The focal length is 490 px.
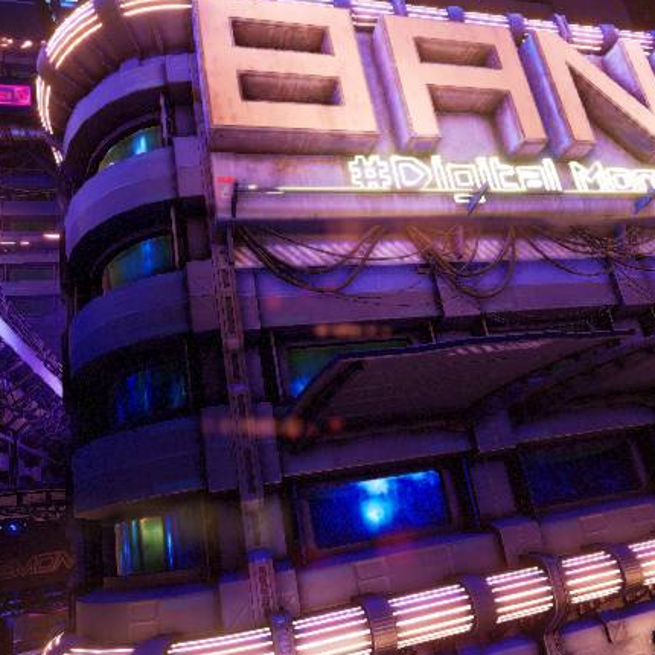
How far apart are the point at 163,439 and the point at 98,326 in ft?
9.93

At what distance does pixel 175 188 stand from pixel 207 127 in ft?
5.39

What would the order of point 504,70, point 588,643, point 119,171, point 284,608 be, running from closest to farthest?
point 284,608 → point 588,643 → point 119,171 → point 504,70

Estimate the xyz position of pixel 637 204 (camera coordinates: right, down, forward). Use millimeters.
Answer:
(7417, -2874, 12380)

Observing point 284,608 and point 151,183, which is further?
point 151,183

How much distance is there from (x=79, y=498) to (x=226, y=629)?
4182 millimetres

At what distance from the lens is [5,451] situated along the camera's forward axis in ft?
71.1

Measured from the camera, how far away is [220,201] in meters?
9.45

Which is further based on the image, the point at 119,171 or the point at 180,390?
the point at 119,171

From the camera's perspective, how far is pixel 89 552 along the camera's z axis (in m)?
10.6

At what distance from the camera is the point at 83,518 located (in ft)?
33.9

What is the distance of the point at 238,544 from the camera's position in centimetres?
840

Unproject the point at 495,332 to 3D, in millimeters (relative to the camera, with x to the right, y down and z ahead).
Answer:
(4070, 191, 12118)

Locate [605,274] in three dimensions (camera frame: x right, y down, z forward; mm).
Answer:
(7014, -1260, 12855)

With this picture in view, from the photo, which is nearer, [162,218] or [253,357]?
[253,357]

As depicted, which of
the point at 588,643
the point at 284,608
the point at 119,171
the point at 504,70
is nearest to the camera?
the point at 284,608

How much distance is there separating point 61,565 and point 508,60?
33251 millimetres

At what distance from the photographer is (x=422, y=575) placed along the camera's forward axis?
876 centimetres

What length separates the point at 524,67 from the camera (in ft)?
43.2

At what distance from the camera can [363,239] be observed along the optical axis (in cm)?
1047

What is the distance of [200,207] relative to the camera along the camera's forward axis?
1059 centimetres

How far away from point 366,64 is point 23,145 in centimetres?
4064

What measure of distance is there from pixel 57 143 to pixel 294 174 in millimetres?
8356
